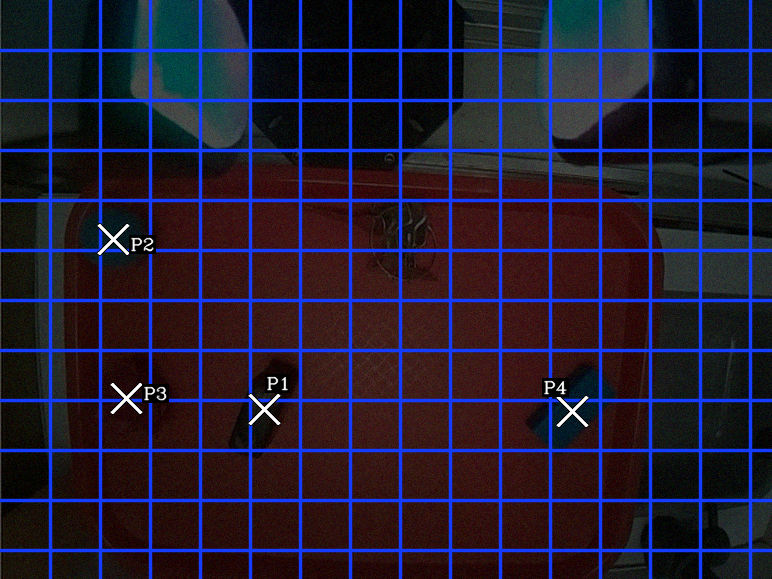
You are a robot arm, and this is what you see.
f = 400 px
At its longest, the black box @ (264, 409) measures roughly 6.2 cm.
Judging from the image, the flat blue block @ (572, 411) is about 6.3 cm long.
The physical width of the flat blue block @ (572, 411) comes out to 3.4 cm.
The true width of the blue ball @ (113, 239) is 4.3 cm.
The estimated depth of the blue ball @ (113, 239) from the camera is 25.1 cm.
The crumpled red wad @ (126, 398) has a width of 4.8 cm.
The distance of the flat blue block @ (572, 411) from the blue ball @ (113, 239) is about 33.5 cm.
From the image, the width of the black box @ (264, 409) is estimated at 2.3 cm.
